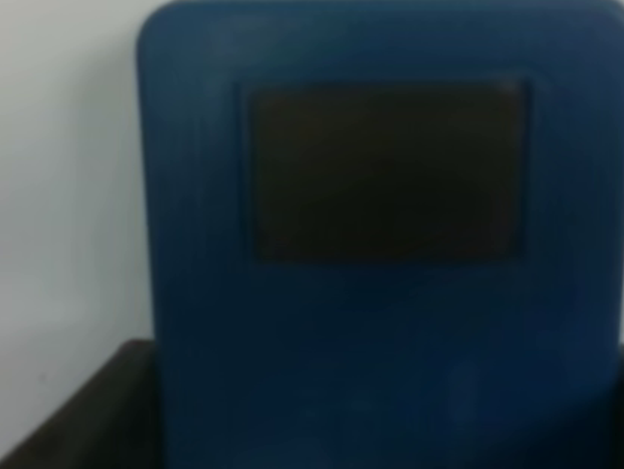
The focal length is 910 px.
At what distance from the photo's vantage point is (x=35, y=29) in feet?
0.35

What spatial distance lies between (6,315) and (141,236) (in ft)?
0.07

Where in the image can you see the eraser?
(390, 275)

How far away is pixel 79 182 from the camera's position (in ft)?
0.37

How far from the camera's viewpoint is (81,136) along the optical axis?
0.364 ft

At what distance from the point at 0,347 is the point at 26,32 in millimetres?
40

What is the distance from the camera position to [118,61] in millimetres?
110

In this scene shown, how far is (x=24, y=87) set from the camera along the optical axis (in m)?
0.11

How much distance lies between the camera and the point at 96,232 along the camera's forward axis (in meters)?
0.11

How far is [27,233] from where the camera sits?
0.373 ft

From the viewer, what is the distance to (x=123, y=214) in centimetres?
11.3

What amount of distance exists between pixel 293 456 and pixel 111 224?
0.121 feet

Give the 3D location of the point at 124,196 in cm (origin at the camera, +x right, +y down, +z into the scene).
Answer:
(-2.3, -0.5, 11.3)

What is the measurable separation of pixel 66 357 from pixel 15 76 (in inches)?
1.41

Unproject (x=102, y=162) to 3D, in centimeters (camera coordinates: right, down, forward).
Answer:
(-2.6, -0.9, 11.2)
